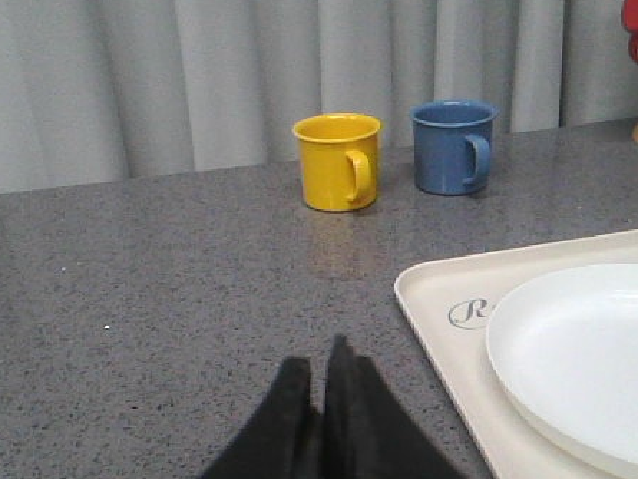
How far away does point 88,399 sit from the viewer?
0.404 metres

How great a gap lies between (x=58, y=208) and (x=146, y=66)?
16.4cm

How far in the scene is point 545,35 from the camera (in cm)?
73.9

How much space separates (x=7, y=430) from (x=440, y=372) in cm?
23.7

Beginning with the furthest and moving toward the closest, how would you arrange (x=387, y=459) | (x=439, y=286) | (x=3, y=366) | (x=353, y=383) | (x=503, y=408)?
(x=439, y=286) → (x=3, y=366) → (x=503, y=408) → (x=353, y=383) → (x=387, y=459)

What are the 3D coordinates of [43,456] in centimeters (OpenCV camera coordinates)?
(-14.1, 11.1, 36.4)

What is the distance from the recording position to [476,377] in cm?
39.5

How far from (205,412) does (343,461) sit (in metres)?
0.305

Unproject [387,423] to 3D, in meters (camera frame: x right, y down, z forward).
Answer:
(0.009, 0.024, 0.092)

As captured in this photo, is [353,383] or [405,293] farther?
[405,293]

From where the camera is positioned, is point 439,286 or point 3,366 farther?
point 439,286

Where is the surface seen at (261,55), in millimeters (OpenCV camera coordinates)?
(-58, -186, 715)

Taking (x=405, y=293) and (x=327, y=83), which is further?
(x=327, y=83)

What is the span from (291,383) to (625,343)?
35.5cm

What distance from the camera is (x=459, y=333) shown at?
0.435m

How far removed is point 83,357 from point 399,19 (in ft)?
1.553

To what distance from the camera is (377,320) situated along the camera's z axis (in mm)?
458

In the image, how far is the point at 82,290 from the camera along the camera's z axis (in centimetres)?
52.4

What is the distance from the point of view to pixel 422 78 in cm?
75.7

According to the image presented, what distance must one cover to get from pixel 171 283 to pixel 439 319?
0.661 feet

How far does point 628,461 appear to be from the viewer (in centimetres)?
30.8

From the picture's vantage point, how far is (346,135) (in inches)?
25.25

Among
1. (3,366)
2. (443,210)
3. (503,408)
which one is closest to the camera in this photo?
(503,408)
